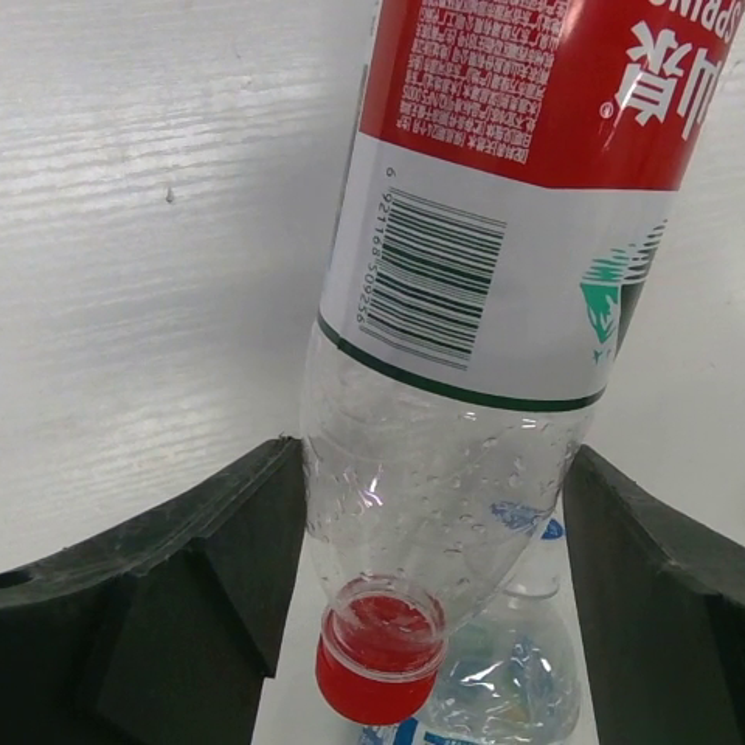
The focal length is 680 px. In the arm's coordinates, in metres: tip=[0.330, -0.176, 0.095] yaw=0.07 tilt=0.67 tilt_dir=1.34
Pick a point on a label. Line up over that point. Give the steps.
Label: pixel (539, 97)
Spot straight below the gripper: (433, 454)
Offset right in the picture ≈ 0.010 m
Offset up in the picture ≈ 0.068 m
Picture right, in the arm's axes = (cos(yaw), sin(yaw)) = (cos(0.07), sin(0.07)) = (0.998, 0.070)
Picture up, in the arm's axes = (-sin(yaw), cos(yaw)) = (-0.070, 0.998)
Move = offset right × picture right + offset up × picture up = 0.010 × (0.998, 0.070) + 0.068 × (-0.070, 0.998) = (0.005, 0.069) m
Goal = tip + move = (0.330, -0.176) + (0.005, 0.069) = (0.335, -0.107) m
Distance to move = √(0.005² + 0.069²) = 0.069 m
Lined up already (within 0.02 m)? 0.069 ≥ 0.02, so no
